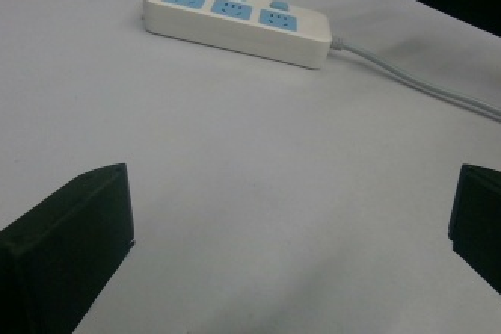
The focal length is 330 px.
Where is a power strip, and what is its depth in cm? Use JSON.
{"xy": [195, 12], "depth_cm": 27.3}
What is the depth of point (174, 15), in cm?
27.5
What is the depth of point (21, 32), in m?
0.251
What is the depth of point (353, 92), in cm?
29.0
